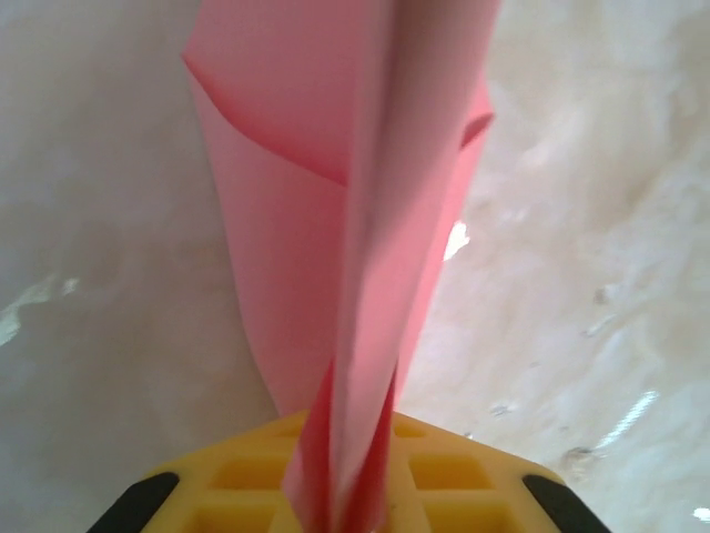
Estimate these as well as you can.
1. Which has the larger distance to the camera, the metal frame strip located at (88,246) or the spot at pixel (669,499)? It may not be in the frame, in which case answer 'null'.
null
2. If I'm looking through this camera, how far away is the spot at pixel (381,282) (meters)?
0.090m
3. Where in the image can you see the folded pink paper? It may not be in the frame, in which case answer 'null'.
(332,221)
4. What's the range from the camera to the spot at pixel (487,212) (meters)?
0.110m
